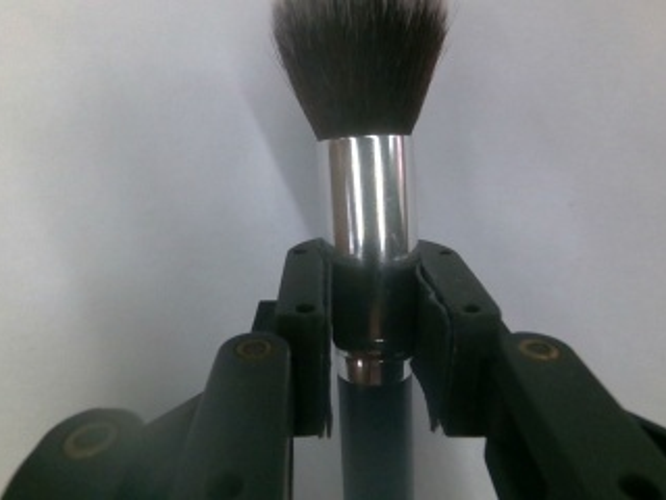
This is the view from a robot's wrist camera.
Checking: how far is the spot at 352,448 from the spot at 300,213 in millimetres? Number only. 67
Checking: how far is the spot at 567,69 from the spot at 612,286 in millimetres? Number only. 65
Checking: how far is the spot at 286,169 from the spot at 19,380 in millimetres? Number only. 100
